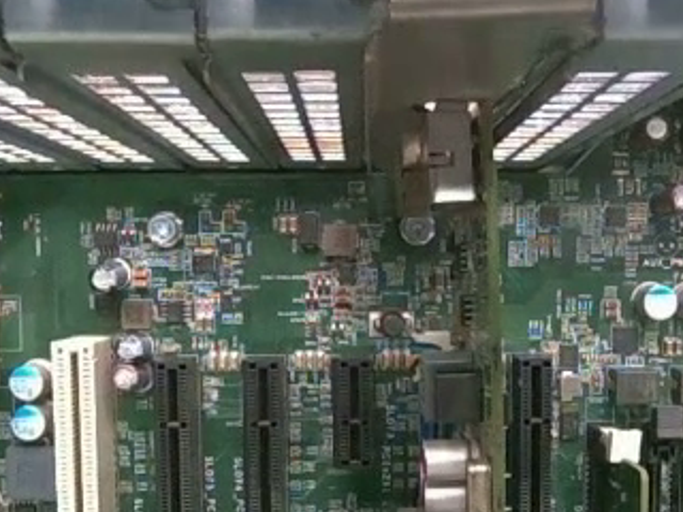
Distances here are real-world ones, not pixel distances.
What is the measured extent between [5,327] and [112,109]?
93 millimetres

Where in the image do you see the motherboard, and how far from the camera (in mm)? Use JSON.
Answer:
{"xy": [244, 265], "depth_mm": 199}

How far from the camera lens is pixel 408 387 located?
0.196 m

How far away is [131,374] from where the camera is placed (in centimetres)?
19.0

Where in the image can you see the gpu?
[489,510]

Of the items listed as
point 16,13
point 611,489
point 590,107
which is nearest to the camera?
point 16,13

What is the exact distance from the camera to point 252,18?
0.090 m

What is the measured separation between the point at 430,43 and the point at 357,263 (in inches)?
4.25

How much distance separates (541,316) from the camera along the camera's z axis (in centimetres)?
19.6

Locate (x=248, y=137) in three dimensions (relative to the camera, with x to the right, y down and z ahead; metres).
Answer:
(-0.016, -0.021, 0.152)

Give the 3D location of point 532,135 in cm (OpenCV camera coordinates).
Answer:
(3.4, -2.1, 14.9)

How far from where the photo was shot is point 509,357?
7.69 inches

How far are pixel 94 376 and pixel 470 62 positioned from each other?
0.122 metres

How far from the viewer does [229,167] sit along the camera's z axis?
0.632 feet

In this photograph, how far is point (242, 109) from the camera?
12.7 centimetres

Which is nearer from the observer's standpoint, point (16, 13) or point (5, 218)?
point (16, 13)

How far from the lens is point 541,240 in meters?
0.197

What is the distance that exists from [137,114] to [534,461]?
0.119 meters

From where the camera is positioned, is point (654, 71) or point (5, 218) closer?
point (654, 71)
